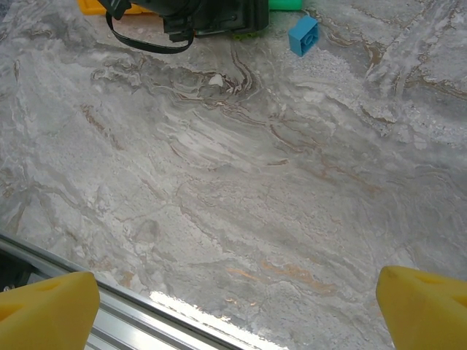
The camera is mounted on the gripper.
How far is the blue brick near column 303, row 36 beyond where the jaws currently end, along the gripper axis? In cm, please. Write numbers in words. thirty centimetres
does the gripper need to shift right to line up with the blue brick near column 303, row 36
(Y/N) Y
